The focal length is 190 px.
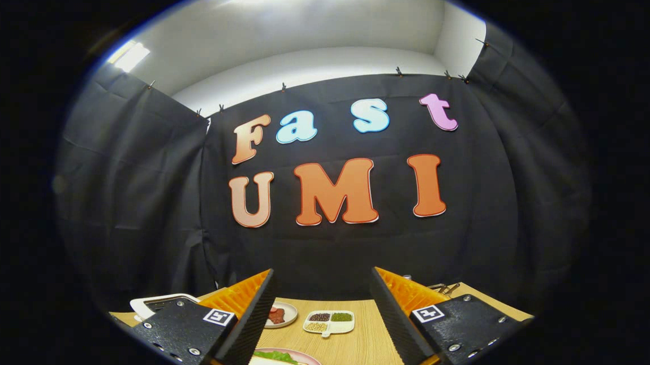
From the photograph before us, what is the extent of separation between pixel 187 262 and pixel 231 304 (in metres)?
1.149

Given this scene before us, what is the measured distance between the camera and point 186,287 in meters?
0.693

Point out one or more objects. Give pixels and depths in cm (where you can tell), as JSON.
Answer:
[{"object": "table", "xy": [351, 346]}, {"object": "divided dish", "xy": [329, 322], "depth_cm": 42.5}]

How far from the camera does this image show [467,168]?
0.726m

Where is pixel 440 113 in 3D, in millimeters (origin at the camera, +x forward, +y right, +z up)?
(847, 660, 467)

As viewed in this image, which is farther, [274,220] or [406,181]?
[274,220]

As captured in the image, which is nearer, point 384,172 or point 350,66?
point 384,172

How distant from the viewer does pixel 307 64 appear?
4.434 ft

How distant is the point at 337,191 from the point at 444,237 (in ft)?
1.835

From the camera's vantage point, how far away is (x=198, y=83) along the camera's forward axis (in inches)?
72.06

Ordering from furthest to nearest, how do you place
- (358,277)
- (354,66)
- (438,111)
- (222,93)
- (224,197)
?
(222,93)
(354,66)
(224,197)
(438,111)
(358,277)

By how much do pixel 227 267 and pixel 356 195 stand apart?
0.935 meters

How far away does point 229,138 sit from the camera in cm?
117.3

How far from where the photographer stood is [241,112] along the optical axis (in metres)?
1.236

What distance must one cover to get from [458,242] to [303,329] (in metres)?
0.757

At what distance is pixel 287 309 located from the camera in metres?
0.524

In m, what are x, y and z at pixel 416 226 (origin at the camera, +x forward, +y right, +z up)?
(0.721, 0.402, -0.213)

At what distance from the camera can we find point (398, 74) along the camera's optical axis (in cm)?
99.1
